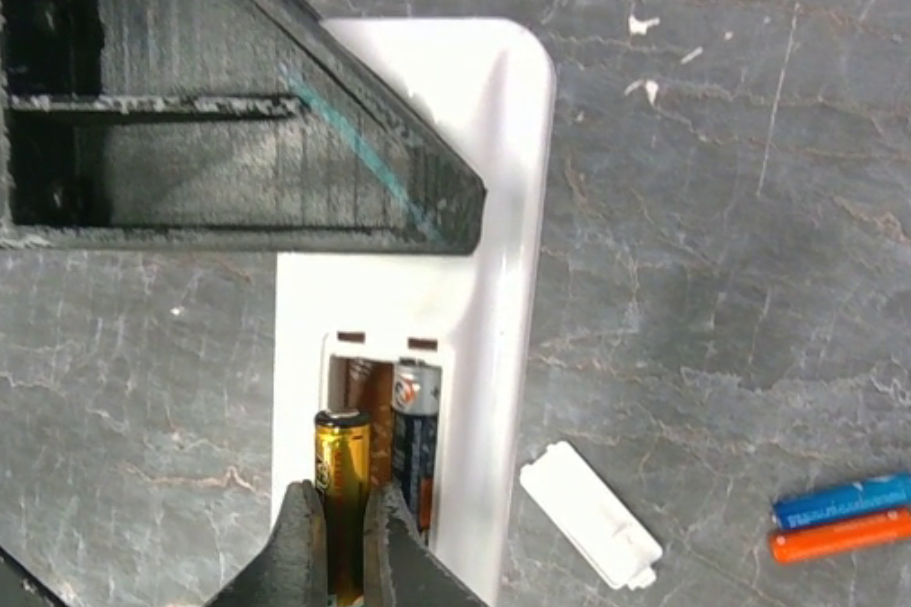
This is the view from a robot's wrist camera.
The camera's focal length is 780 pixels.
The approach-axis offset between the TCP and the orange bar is 49 mm.
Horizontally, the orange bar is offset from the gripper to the right.
